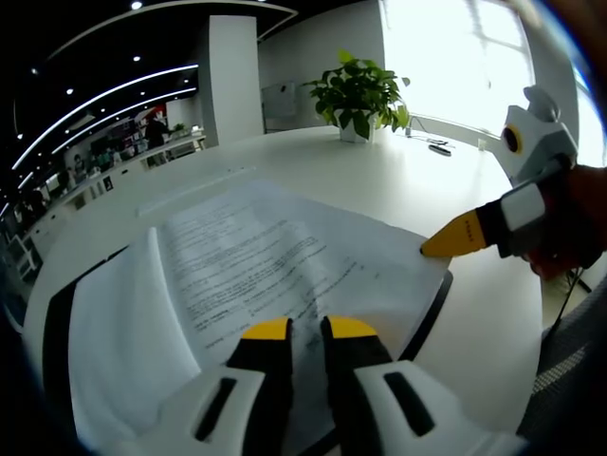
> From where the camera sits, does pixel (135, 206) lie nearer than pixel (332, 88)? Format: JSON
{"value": true}
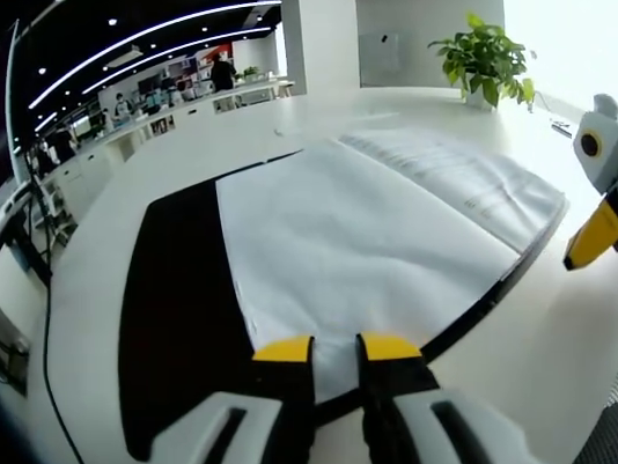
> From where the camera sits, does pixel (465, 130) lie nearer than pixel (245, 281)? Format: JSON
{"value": false}
